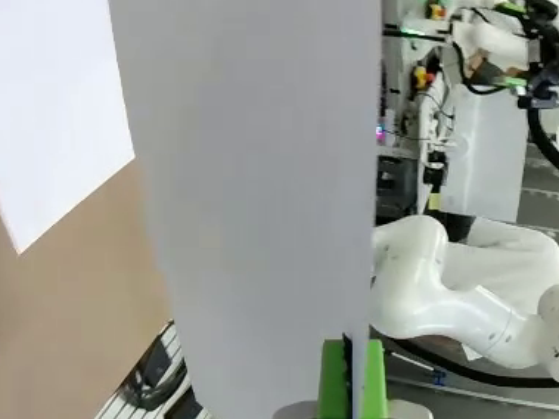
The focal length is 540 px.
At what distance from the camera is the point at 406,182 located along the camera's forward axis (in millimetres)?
2779

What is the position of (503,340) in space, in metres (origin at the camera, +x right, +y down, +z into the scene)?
(0.407, 0.242, 0.895)

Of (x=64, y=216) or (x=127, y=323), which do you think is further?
(x=127, y=323)

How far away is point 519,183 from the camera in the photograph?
2.333m

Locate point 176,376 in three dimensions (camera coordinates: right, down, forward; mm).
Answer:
(-186, 294, 900)

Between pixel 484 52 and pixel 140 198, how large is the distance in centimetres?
198.9

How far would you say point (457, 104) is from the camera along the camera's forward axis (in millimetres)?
2421

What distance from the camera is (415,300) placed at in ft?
2.802

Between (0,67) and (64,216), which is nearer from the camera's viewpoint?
(0,67)

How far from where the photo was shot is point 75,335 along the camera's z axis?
0.474 m

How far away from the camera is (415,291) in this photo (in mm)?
860

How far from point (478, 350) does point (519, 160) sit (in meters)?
1.666

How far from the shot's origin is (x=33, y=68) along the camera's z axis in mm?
381

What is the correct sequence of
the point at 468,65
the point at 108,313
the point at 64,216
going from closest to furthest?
1. the point at 64,216
2. the point at 108,313
3. the point at 468,65

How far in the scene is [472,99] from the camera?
237.6cm

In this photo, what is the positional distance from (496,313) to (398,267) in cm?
20.9

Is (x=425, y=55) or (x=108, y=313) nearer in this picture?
(x=108, y=313)

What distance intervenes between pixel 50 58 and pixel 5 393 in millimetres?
279

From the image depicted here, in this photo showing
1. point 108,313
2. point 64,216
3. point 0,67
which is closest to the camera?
point 0,67

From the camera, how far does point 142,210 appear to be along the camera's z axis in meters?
0.543

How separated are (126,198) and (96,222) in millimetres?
46

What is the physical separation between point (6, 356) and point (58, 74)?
23.6 cm

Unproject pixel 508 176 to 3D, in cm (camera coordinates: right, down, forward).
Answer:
(107.7, -15.7, 235.2)
